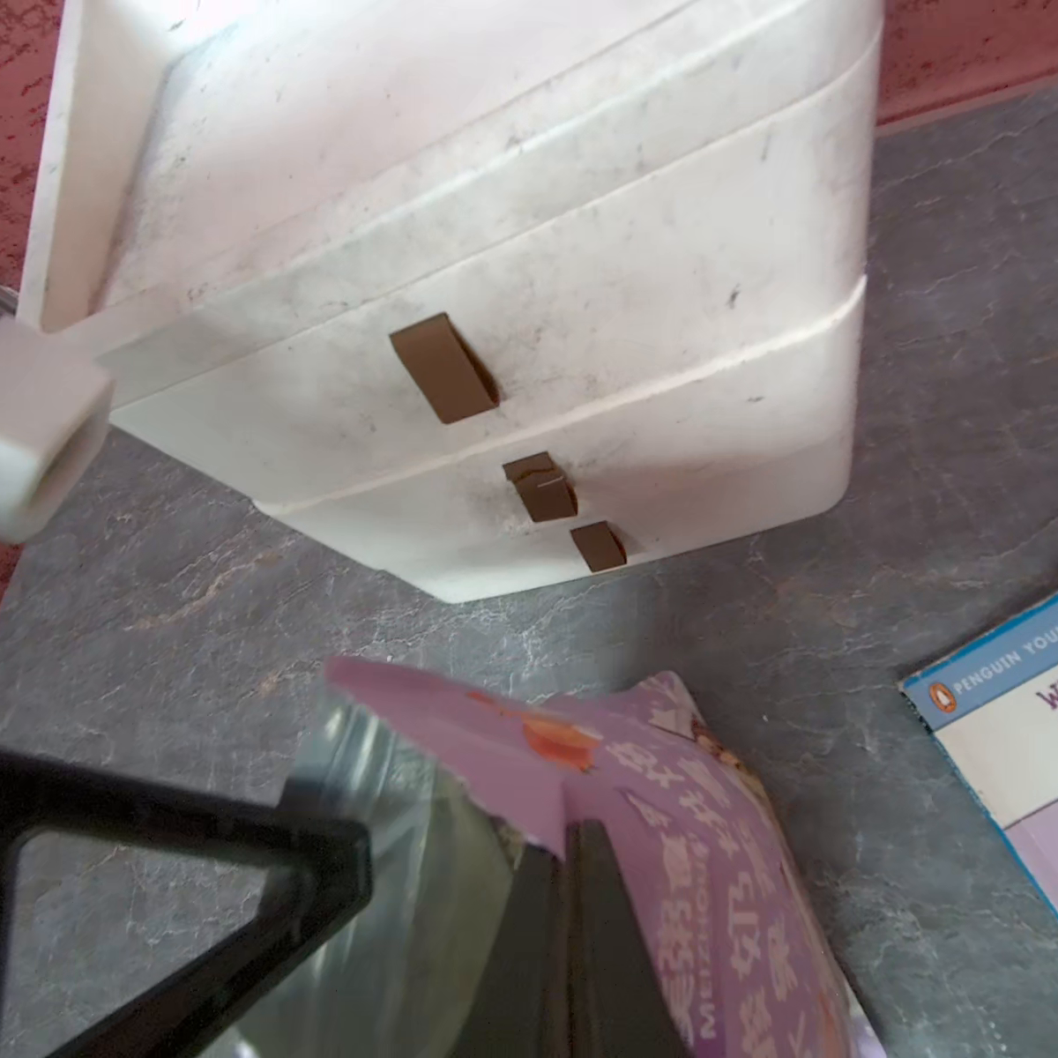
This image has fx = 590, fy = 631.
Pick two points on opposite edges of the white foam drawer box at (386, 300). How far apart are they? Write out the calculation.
True size ≈ 28.2 cm
Edge pixels: (21, 300), (862, 300)
Apparent size = 862 - 21 = 841 px
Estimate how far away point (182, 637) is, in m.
0.49
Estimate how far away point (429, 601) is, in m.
0.41
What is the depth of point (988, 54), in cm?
39.0
